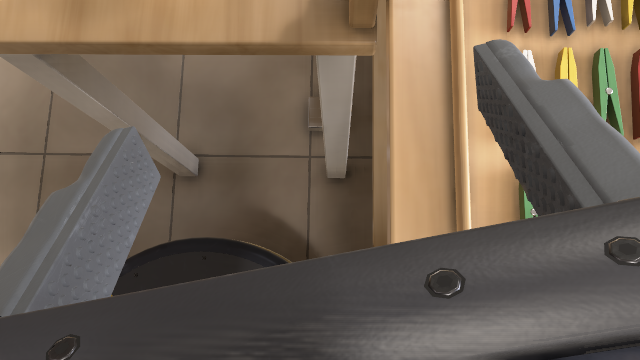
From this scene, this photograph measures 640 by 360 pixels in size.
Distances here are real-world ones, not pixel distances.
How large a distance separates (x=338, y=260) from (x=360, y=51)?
46.6cm

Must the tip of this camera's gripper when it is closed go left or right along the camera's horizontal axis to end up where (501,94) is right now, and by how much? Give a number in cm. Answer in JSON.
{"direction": "right", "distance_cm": 4.7}

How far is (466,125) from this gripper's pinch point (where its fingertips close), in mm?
257

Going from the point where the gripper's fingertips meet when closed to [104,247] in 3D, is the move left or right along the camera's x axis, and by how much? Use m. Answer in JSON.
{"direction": "left", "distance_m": 0.049}

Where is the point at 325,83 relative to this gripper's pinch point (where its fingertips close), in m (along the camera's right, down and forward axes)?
(0.012, -0.101, 0.489)

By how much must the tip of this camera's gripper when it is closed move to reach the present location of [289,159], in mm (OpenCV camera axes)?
(-70, -31, 1103)

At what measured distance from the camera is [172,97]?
4.257 feet

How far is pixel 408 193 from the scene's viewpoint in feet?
1.330

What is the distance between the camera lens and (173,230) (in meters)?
1.233

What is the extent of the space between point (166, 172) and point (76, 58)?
0.611m

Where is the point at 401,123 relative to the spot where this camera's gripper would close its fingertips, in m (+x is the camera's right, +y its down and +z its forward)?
(0.071, -0.026, 0.262)

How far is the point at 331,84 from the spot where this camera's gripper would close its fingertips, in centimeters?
50.3

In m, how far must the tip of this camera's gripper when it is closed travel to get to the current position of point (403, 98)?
0.279

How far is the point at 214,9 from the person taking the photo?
1.662 feet

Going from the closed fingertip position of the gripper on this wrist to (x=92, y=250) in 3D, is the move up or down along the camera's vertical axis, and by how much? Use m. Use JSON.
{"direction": "down", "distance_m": 0.036}

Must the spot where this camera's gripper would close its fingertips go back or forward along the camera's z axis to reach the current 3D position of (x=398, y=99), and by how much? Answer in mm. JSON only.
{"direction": "forward", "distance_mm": 265}

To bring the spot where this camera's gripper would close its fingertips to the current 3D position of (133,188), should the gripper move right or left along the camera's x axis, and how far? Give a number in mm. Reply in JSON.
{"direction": "left", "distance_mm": 49}

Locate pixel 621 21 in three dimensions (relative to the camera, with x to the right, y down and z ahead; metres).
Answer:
(0.247, -0.130, 0.421)

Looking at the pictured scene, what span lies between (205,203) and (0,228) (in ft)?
1.645

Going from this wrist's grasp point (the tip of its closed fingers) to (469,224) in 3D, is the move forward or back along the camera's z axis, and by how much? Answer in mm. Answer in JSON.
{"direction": "forward", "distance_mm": 215}
